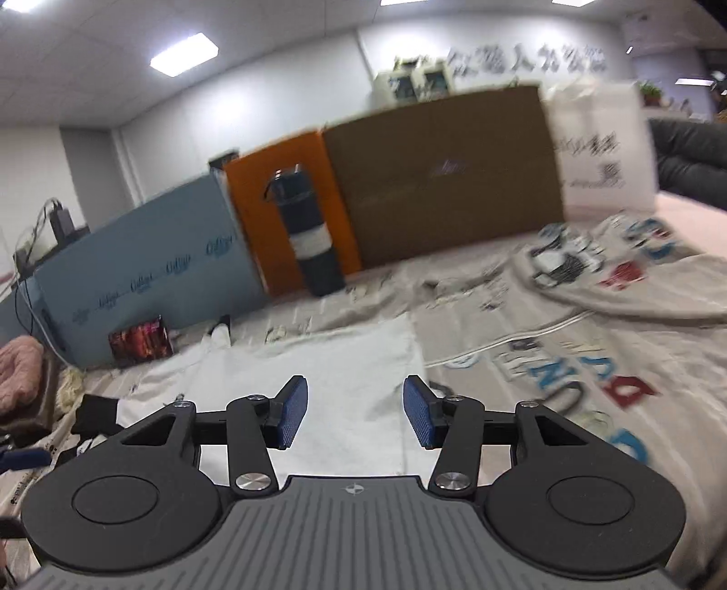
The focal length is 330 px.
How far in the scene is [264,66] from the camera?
3.146 metres

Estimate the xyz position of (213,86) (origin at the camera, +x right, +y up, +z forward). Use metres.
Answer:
(-1.645, 2.540, 3.197)

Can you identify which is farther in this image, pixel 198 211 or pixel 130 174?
pixel 130 174

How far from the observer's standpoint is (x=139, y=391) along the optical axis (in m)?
0.425

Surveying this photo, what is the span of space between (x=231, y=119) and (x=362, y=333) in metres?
3.929

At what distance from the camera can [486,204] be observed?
57.2 centimetres

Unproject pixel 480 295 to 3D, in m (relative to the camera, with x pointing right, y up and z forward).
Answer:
(0.160, 0.008, 0.408)

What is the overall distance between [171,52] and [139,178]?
1.848 m

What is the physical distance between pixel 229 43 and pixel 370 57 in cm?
155.8

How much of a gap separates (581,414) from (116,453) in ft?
0.850

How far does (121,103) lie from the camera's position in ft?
8.619

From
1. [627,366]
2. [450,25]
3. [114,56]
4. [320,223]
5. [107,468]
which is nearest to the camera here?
[107,468]

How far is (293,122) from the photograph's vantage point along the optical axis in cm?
342.7

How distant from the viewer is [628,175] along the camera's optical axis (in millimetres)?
482

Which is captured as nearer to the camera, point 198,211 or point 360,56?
point 198,211

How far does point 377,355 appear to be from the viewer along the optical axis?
355 mm

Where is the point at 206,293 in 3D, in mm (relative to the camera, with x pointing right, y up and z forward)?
(-279, 16, 611)

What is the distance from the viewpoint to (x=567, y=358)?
9.78 inches

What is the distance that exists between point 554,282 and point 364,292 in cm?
29.3

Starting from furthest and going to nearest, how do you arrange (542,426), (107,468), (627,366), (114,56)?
(114,56), (627,366), (542,426), (107,468)

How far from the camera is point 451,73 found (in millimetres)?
3057

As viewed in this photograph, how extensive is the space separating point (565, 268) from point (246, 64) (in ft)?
13.605

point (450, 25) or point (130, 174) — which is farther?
point (130, 174)
